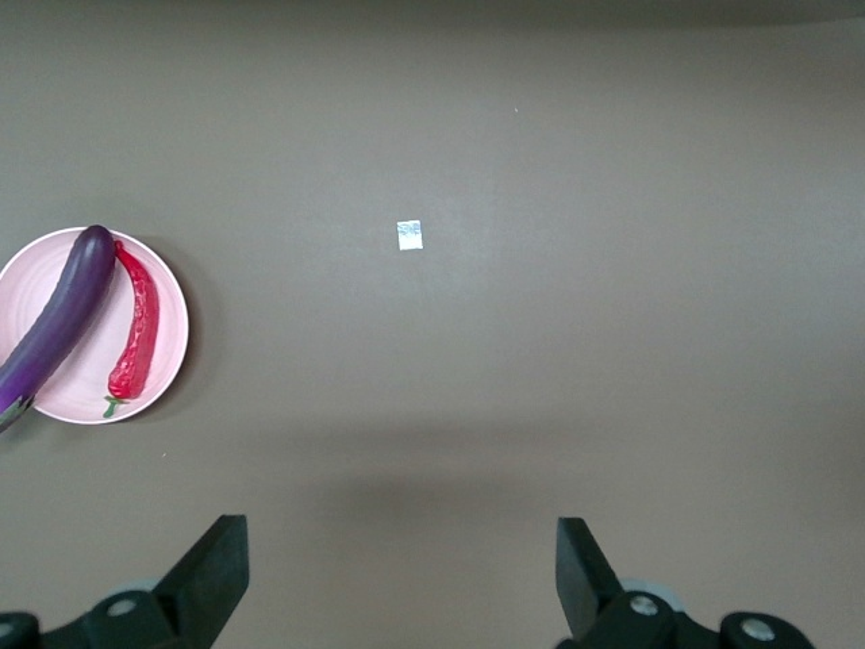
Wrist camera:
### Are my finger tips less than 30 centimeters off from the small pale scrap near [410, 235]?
No

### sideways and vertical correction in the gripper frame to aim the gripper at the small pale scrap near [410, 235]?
Left 1.8 centimeters; up 12.7 centimeters

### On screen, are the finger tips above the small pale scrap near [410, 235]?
No

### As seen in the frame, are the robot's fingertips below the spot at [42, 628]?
No

